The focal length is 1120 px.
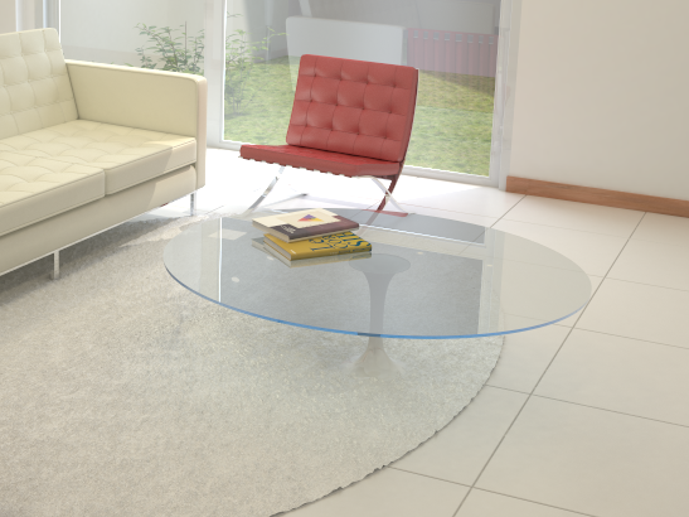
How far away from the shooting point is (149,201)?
5343 mm

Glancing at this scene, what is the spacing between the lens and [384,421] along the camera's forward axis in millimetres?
3697

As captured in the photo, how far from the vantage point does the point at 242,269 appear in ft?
12.7

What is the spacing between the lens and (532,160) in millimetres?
6503

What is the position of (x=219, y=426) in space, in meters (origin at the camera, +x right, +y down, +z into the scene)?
(-0.39, 0.53, 3.64)

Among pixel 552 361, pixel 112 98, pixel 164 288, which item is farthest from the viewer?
pixel 112 98

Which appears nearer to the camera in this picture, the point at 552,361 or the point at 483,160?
the point at 552,361

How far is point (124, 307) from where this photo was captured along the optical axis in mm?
4571

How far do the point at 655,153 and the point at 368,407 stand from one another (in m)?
3.11

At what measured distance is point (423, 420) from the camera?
12.2 ft

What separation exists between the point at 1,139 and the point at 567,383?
9.74 feet

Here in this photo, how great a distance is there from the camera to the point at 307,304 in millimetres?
3573

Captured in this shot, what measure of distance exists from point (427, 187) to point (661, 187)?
1.36 meters

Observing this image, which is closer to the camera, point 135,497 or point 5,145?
point 135,497

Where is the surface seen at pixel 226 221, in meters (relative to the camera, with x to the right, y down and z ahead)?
(-0.46, -0.15, 4.40)

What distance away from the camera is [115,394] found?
12.6 ft

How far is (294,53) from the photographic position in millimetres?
6999

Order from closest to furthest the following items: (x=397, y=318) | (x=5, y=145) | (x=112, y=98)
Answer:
(x=397, y=318) < (x=5, y=145) < (x=112, y=98)

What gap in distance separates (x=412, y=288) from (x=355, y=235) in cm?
52

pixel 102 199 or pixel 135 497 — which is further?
pixel 102 199

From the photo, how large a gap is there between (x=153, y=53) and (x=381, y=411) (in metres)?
4.32

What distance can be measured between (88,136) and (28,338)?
159cm

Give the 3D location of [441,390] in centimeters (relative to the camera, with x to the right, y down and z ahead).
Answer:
(34, 45, 395)
